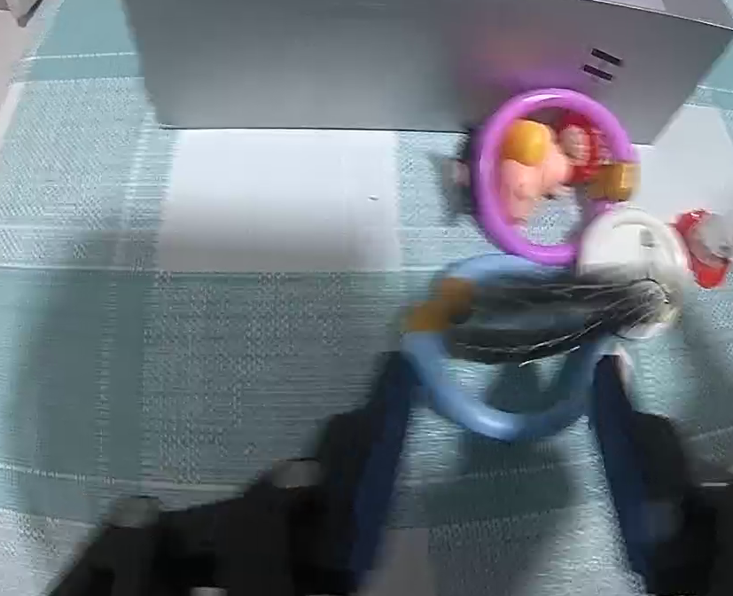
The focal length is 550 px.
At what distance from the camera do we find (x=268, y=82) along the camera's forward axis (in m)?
0.151

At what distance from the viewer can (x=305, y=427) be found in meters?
0.140

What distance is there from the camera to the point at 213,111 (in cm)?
16.2

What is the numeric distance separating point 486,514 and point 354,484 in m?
0.065

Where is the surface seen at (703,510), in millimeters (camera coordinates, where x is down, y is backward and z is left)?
(34, -66, -48)

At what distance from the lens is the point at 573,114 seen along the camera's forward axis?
0.500 feet

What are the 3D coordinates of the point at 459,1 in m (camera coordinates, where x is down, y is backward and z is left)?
(-0.074, -0.121, -0.021)

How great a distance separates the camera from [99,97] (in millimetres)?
171

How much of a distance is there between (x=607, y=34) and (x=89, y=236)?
0.165 meters

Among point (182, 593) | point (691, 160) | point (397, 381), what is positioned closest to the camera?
point (182, 593)

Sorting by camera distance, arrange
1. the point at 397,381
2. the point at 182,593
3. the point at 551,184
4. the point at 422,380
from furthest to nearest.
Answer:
1. the point at 551,184
2. the point at 422,380
3. the point at 397,381
4. the point at 182,593

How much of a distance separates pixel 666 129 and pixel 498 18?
10.1 centimetres

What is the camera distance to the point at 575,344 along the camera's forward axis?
135 mm

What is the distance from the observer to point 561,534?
0.131m

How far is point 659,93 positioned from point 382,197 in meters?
0.098

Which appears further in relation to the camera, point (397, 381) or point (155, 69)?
point (155, 69)

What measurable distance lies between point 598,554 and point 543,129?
0.411 feet

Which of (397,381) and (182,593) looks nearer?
(182,593)

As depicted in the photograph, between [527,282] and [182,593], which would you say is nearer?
[182,593]

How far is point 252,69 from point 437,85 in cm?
5.5

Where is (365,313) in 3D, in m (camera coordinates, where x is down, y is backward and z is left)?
(0.004, -0.151, 0.000)

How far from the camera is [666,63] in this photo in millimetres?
138

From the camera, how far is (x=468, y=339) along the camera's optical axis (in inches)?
5.31
